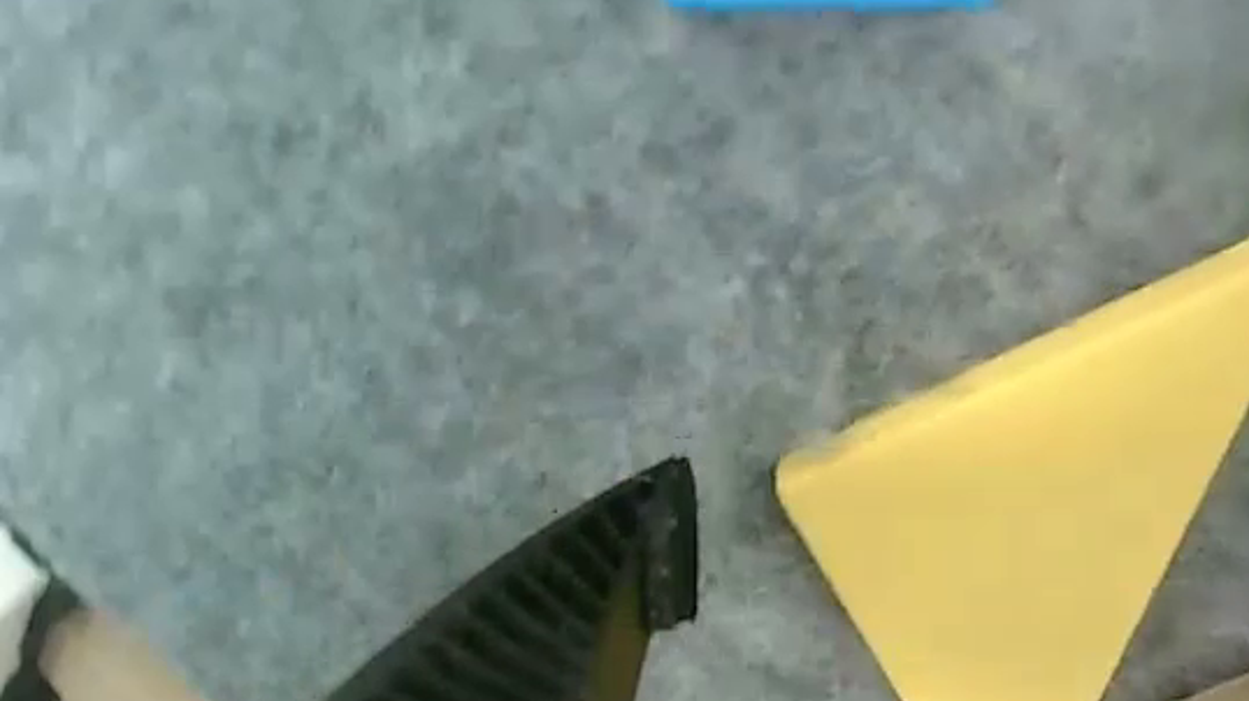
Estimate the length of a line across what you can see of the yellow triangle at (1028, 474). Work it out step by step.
True size ≈ 4.2 cm
Edges: (894, 406), (1173, 549)
Apparent size = √((1173 − 894)² + (549 − 406)²) = 314 px
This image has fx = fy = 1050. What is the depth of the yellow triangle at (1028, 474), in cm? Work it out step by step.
Depth = focal length × true size ÷ apparent size = 1050 × 4.2 ÷ 314 = 14.0 cm
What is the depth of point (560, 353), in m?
0.140
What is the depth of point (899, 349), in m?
0.140
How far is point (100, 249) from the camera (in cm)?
13.4
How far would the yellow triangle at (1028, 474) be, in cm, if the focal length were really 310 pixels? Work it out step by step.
Depth = focal length × true size ÷ apparent size = 310 × 4.2 ÷ 314 = 4.1 cm
